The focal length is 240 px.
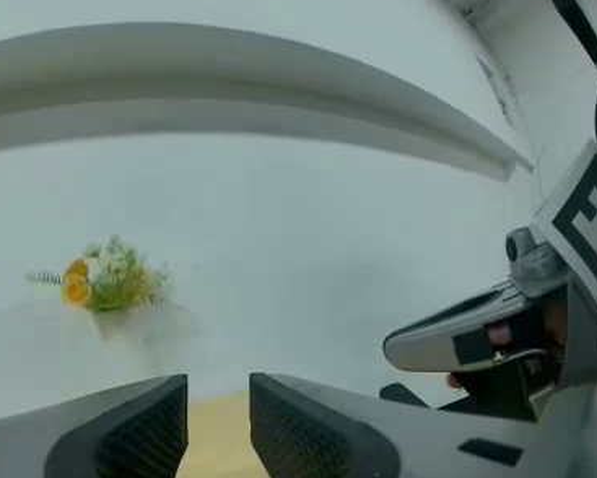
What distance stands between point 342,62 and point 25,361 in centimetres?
98.5

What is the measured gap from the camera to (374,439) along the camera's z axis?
52mm

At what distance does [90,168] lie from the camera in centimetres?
36.6

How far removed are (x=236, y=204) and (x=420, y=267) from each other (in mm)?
654

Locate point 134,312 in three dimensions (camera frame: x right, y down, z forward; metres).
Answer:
(-0.242, 0.113, 0.302)

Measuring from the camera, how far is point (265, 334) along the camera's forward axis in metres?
0.521

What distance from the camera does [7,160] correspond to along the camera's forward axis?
10.41 inches

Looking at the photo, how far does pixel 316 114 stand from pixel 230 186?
1.170 feet

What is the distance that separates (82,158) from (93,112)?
0.378 ft

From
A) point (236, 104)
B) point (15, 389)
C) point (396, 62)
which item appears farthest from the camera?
point (396, 62)

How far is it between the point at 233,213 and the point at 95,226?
28.9 cm

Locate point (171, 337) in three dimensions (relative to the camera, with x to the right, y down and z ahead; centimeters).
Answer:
(-23.9, 19.6, 41.1)

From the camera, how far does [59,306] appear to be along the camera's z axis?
302mm

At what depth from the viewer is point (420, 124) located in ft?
3.198

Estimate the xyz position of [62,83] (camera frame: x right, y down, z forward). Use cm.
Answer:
(-49.2, -37.9, 33.8)

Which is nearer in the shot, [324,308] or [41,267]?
[41,267]

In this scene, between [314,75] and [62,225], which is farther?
[314,75]

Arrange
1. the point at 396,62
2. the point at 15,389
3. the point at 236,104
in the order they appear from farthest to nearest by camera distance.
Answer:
the point at 396,62, the point at 236,104, the point at 15,389

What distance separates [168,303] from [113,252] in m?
0.149

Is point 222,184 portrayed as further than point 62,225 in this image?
Yes

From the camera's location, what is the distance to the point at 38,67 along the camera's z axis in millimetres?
265

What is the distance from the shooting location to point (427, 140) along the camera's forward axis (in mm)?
1002

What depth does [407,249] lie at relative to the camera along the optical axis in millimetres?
813
